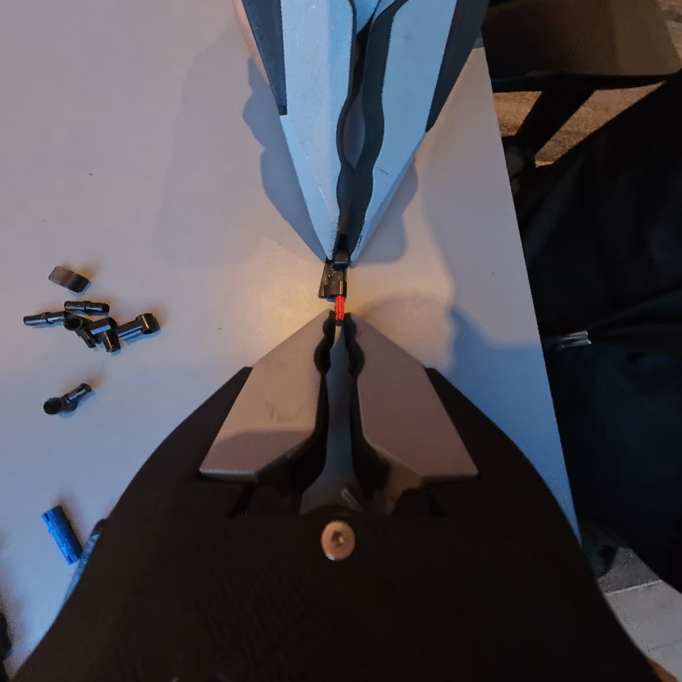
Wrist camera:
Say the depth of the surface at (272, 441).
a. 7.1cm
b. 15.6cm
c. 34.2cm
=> a
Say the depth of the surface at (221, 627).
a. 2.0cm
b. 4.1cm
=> b
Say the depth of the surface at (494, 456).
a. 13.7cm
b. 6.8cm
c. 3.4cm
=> b
